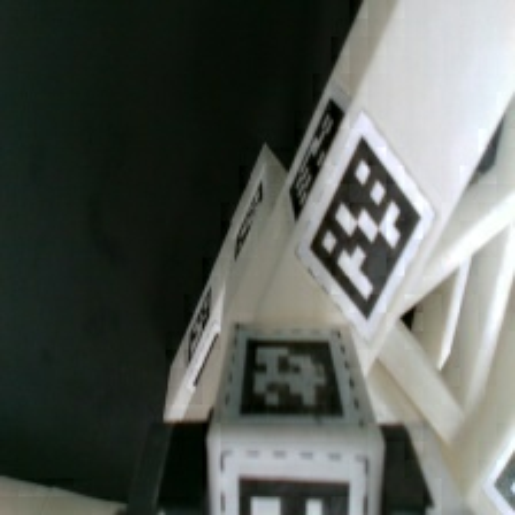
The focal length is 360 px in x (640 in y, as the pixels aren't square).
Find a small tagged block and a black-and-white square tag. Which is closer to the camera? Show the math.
Small tagged block: at (293, 431), depth ≈ 6.5 cm
Black-and-white square tag: at (359, 240), depth ≈ 9.4 cm
Depths: 6.5 < 9.4
Closer to the camera: small tagged block
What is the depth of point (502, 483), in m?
0.109
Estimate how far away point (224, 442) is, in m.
0.065
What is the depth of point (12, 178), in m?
0.187
